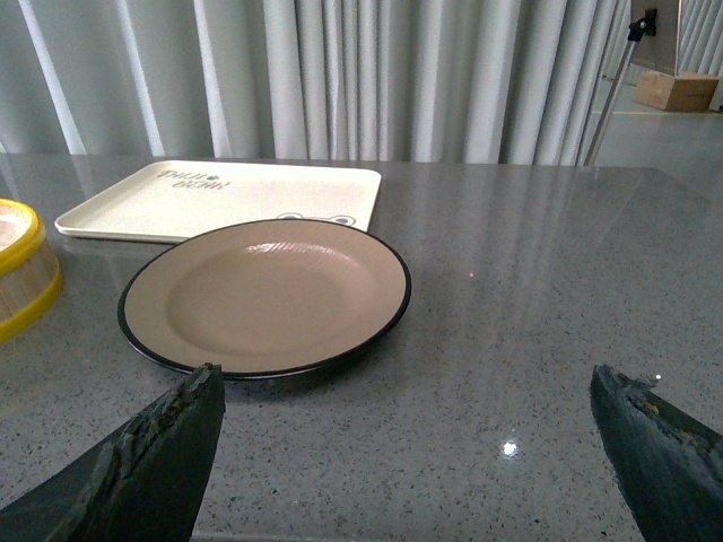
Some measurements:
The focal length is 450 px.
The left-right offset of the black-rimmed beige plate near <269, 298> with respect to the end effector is 89mm left.
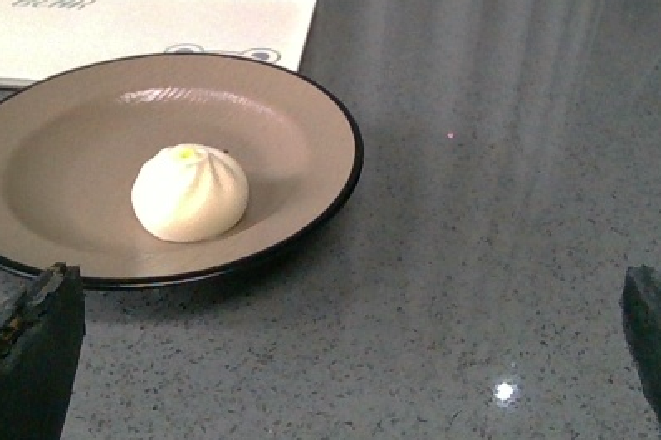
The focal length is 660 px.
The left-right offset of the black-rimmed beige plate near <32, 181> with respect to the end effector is 150mm left.
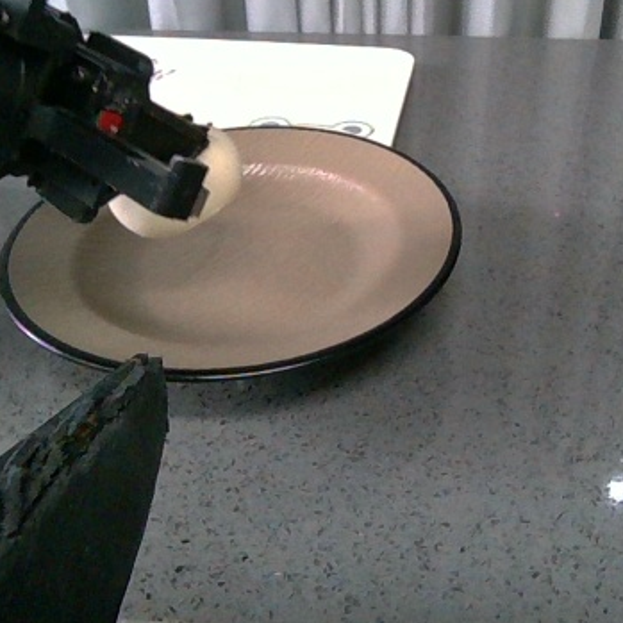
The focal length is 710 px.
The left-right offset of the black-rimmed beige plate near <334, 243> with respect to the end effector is 36mm left.
